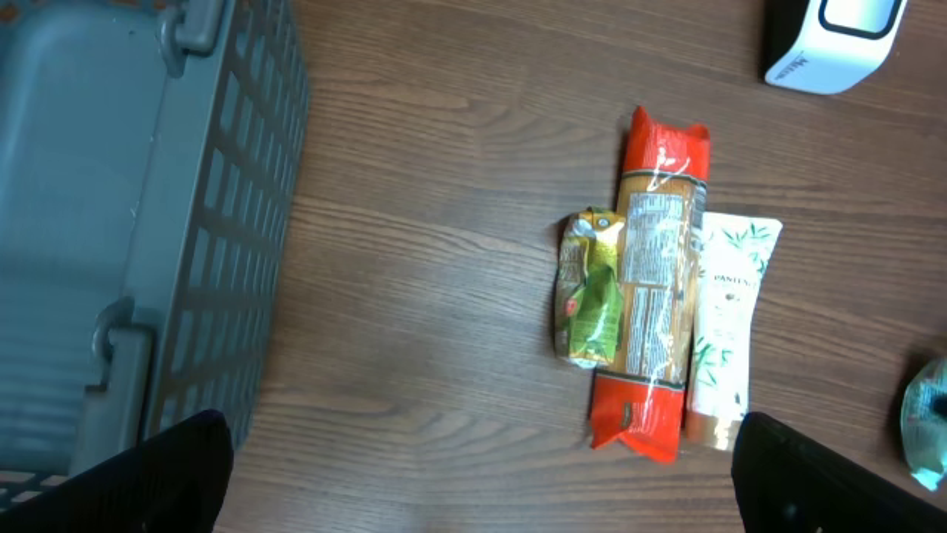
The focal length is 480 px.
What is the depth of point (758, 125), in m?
0.481
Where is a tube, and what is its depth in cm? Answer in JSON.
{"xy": [742, 237], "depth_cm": 44.0}
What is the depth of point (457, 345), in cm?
43.1
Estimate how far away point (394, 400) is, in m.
0.421
